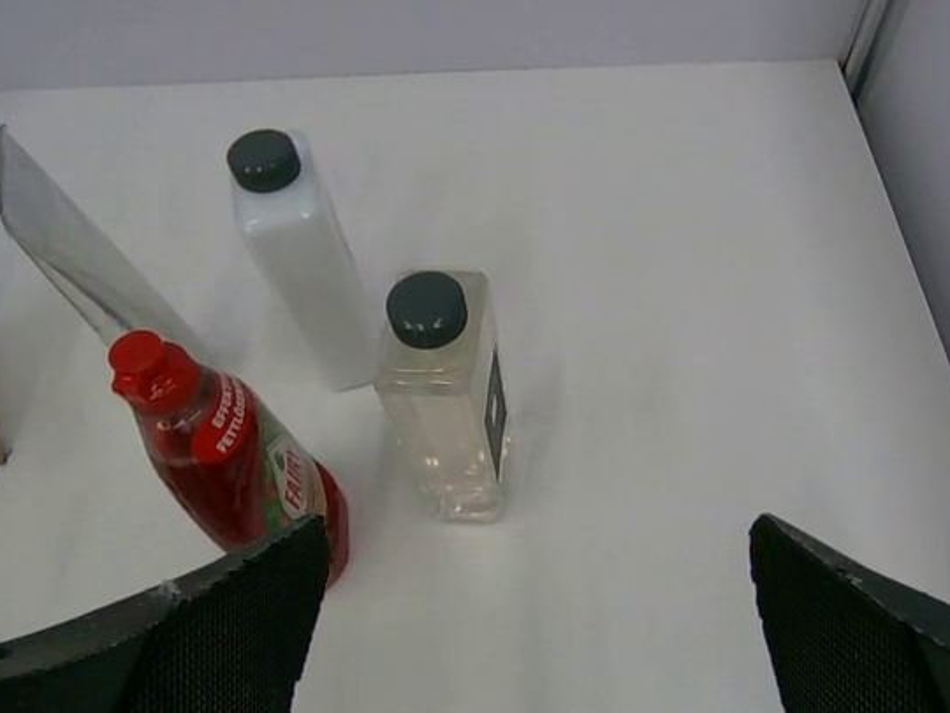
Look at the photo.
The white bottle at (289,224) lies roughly 280 millimetres from the fingertips.
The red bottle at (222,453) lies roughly 204 millimetres from the fingertips.
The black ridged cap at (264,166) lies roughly 292 millimetres from the fingertips.
